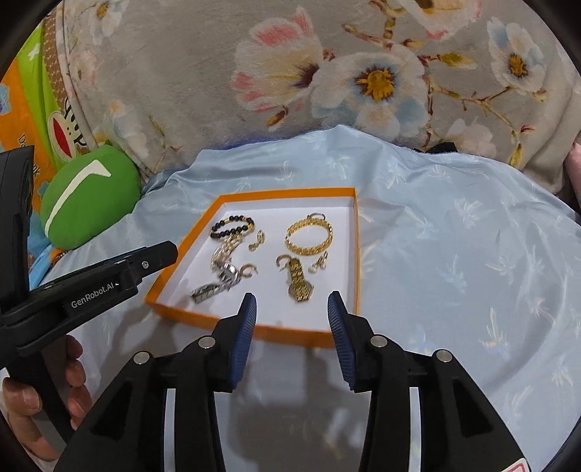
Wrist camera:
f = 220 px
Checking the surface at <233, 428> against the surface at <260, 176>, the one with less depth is the surface at <233, 428>.
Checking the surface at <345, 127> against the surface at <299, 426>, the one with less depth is the surface at <299, 426>.
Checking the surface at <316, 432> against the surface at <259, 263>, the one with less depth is the surface at <316, 432>.
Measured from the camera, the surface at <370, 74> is 27 centimetres away.
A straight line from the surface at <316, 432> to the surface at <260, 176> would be 37 centimetres long.
